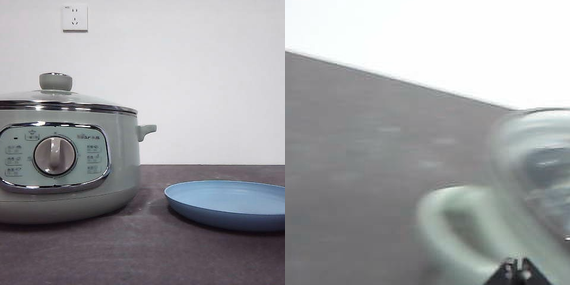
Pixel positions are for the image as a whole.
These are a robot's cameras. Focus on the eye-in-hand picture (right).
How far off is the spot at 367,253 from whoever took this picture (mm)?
Looks like 384 mm.
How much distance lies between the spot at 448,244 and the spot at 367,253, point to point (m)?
Around 0.186 m.
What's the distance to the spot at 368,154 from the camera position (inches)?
Depth: 20.9 in.
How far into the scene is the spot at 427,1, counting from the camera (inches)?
That's 29.4 in.
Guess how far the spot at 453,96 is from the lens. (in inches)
It's 30.4 in away.
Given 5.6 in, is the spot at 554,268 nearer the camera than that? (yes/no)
no
